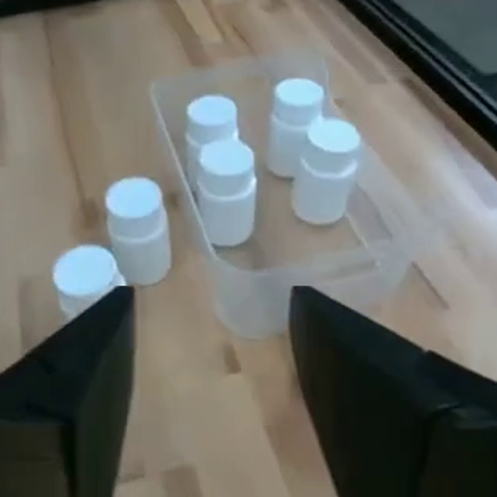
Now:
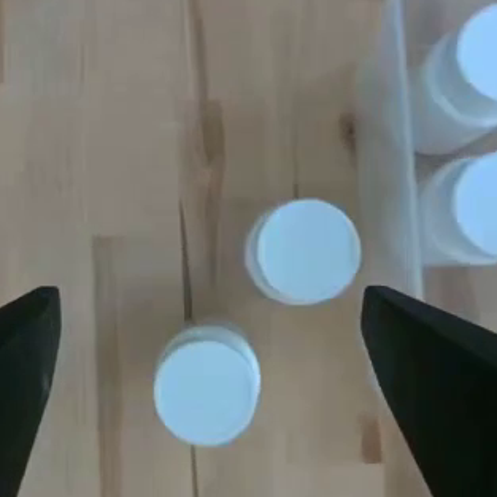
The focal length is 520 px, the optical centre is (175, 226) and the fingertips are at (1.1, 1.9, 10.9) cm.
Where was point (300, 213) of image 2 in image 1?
[126, 186]
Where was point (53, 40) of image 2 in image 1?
out of view
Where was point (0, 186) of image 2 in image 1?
out of view
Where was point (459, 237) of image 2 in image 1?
[206, 175]
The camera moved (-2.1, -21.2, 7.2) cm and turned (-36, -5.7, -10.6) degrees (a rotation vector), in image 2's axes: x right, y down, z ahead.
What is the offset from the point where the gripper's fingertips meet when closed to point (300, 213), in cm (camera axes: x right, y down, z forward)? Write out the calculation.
In image 1: (126, 186)
Lens distortion: small
Corrected for the turn = (126, 186) rotated by (36, 5.7, 10.6) degrees = (221, -220)
Disparity in y = -220 - 213 = -433 px
Pixels from centre = -220 - 226 = -446 px
Depth = (focal length * move down - pixels from centre * move ahead) / disparity = (520 * (-21.2) - (-446) * 7.2) / (-433) = (-11024 - (-3211.2)) / (-433) = -7812.8 / (-433) = 18.0 cm
Right of the camera = (x - centre x) * depth / focal length = (300 - 175) * 18.0 / 520 = 4.3 cm
Down from the camera = (y - centre y) * depth / focal length = (213 - 226) * 18.0 / 520 = -0.5 cm
From the fingertips = (right, down, depth) - fingertips = (4.3, -0.5, 18.0) - (1.1, 1.9, 10.9) = (3.2, -2.4, 7.1) cm
Between the fingers? no
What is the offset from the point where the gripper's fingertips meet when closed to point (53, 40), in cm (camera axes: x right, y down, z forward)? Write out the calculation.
In image 1: out of view, so can't triangulate
Depth by eye: about 26.7 cm
Right of the camera = (x - centre x) * depth / focal length = (53 - 175) * 26.7 / 520 = -6.3 cm
Down from the camera = (y - centre y) * depth / focal length = (40 - 226) * 26.7 / 520 = -9.6 cm
From the fingertips = (right, down, depth) - fingertips = (-6.3, -9.6, 26.7) - (1.1, 1.9, 10.9) = (-7.4, -11.5, 15.8) cm
Between the fingers? no
